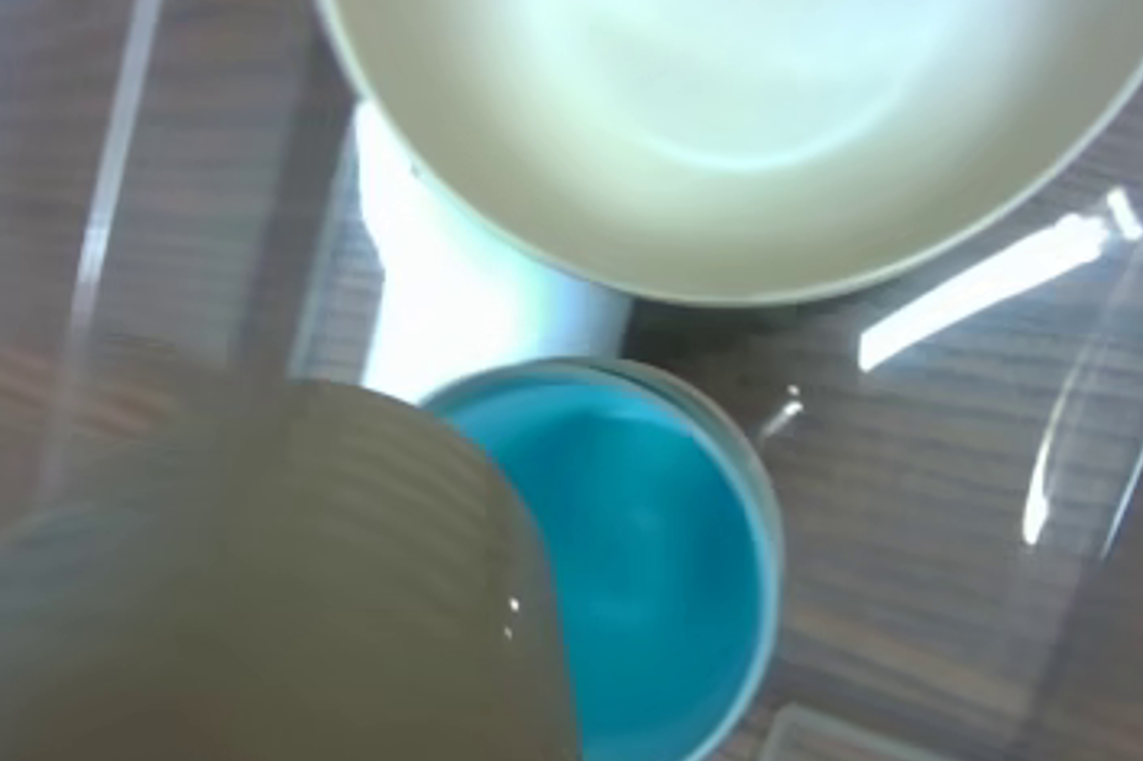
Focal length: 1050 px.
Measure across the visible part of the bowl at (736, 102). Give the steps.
Physical span ≈ 13.7 cm
Opposite edges: (383, 111), (1115, 111)
Span in pixels = 1115 - 383 = 732 px
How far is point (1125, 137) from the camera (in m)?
0.268
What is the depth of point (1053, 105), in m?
0.203
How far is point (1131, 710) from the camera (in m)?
0.286
